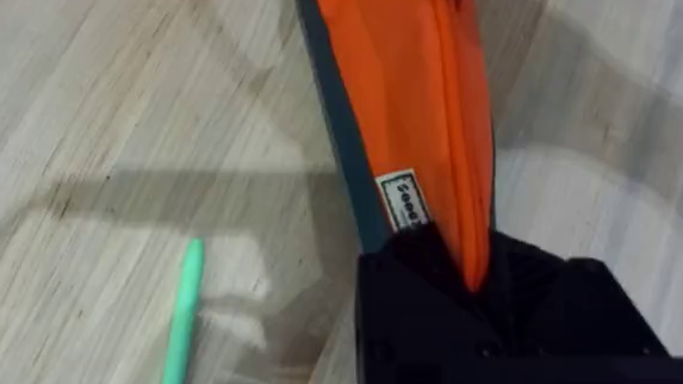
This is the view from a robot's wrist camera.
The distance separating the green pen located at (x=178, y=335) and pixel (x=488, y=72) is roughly 23.4 cm.
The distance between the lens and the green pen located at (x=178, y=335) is 21.3 cm.
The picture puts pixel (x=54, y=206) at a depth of 21.1 cm.
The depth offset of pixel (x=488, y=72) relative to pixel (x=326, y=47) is 3.6 cm.
